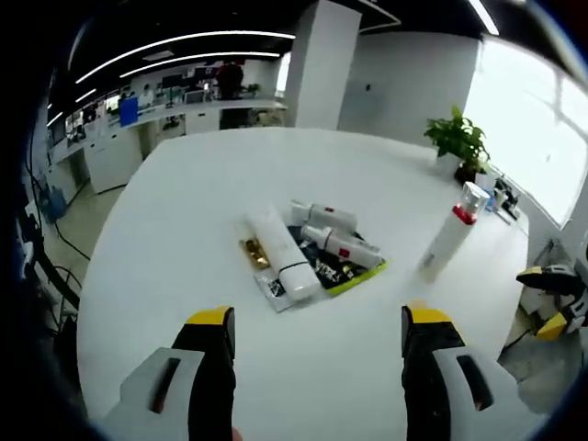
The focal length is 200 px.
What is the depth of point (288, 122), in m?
2.532
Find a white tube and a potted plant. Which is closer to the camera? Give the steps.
White tube: at (297, 276), depth: about 22.1 cm
Potted plant: at (456, 135), depth: about 68.2 cm
Compare the depths: 22.1 < 68.2
Answer: white tube
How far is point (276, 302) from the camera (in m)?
0.217
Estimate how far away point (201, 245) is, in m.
0.263
